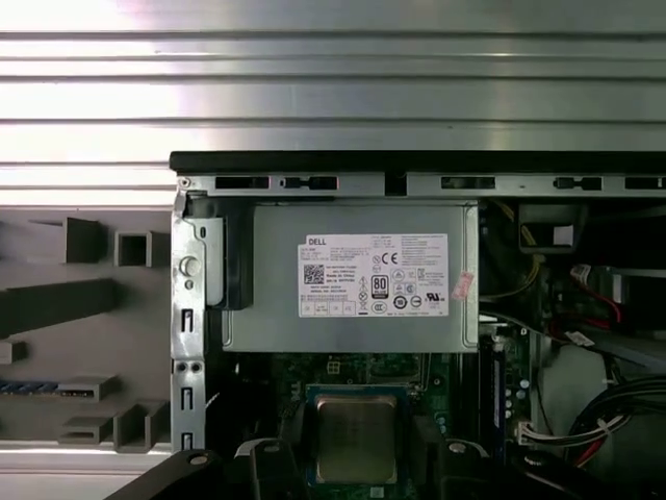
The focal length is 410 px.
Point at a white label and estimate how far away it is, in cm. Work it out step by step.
Location: (352, 275)
Edges: (299, 276), (448, 274)
Size in the image = √((448 − 299)² + (276 − 274)²) = 149 px
Actual size ≈ 7.7 cm
Depth = focal length × actual size ÷ size in the image = 410 × 7.7 ÷ 149 = 21.2 cm
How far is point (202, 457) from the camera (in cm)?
10.3
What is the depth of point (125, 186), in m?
0.374
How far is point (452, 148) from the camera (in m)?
0.371
